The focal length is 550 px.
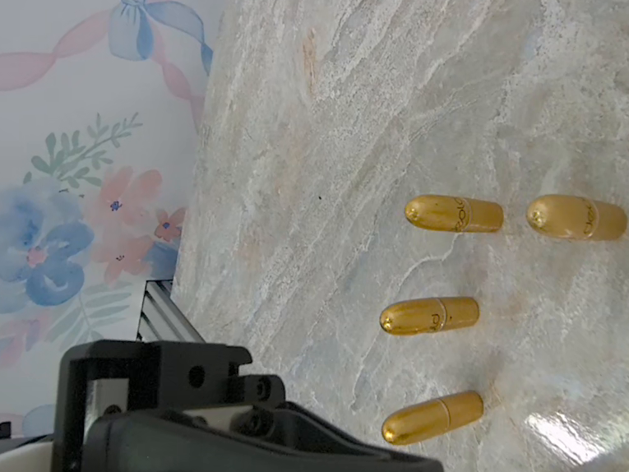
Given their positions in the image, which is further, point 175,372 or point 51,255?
point 51,255

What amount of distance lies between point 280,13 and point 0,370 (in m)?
0.522

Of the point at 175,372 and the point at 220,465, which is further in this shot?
the point at 175,372

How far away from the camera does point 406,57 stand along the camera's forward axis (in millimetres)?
395

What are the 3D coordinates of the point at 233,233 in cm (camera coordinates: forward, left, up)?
(60.5, 7.9, 0.4)

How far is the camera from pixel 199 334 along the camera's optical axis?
66.0 cm

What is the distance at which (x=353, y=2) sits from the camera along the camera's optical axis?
448mm

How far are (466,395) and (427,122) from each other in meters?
0.172

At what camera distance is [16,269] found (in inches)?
27.69

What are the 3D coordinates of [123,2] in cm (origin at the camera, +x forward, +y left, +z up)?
(66.2, 20.9, 24.9)

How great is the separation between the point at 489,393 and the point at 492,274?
0.068 meters

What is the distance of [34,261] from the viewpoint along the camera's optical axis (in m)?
0.711

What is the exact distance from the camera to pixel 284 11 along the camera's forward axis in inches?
21.01

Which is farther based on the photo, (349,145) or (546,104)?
(349,145)

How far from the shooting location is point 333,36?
0.468 metres

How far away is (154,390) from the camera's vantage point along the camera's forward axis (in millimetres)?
181

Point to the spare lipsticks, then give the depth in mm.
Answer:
(453, 215), 298 mm

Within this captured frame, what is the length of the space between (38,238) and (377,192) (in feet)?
1.508
